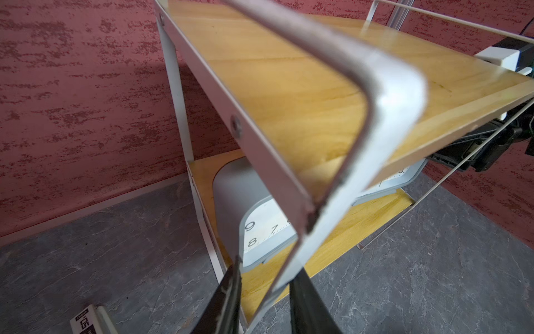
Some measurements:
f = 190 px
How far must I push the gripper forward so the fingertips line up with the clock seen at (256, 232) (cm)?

About 5.2 cm along the axis.

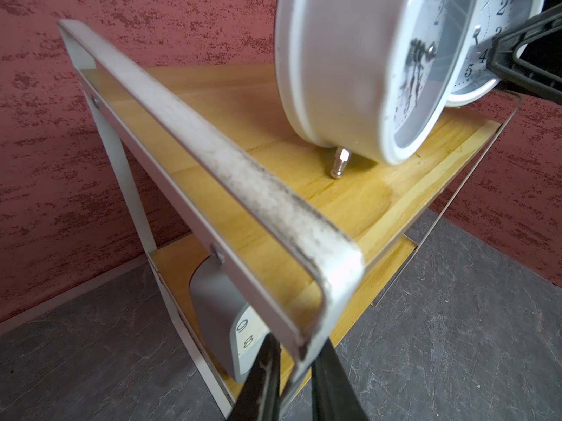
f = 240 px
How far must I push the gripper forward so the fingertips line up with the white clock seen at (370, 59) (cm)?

About 1.5 cm along the axis.

